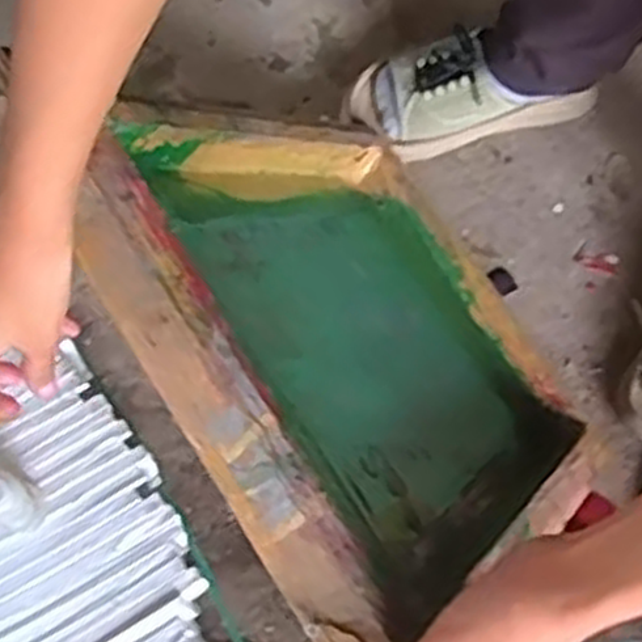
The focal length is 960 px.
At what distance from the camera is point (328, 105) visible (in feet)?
3.017

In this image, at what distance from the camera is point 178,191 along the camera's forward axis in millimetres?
603

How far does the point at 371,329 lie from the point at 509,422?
0.145 m

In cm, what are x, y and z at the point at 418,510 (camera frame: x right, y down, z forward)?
(5.9, 11.5, 59.2)

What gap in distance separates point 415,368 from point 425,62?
322 millimetres

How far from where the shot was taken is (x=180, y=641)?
65.5 centimetres

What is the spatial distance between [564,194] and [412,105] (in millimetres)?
168

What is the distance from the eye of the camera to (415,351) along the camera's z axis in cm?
71.9

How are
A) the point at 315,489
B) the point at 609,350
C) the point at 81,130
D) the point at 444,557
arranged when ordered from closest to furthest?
the point at 81,130 → the point at 315,489 → the point at 444,557 → the point at 609,350

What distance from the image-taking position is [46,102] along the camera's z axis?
0.362 meters

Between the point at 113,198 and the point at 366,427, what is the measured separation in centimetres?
22.6

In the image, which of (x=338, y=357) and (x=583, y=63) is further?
(x=583, y=63)

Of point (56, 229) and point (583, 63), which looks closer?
point (56, 229)

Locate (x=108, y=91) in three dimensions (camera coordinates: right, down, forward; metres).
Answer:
(-0.085, -0.092, 0.377)

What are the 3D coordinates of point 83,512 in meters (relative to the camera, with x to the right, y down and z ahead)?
(-0.167, 0.135, 0.676)

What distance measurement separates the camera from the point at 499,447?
28.73 inches

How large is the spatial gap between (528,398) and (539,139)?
273mm

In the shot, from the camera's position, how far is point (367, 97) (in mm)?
897

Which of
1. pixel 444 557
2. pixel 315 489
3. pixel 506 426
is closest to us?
pixel 315 489

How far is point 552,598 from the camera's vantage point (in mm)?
382

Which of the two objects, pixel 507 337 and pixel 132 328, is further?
pixel 507 337

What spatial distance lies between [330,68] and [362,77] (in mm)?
53

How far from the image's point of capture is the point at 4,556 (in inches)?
26.09
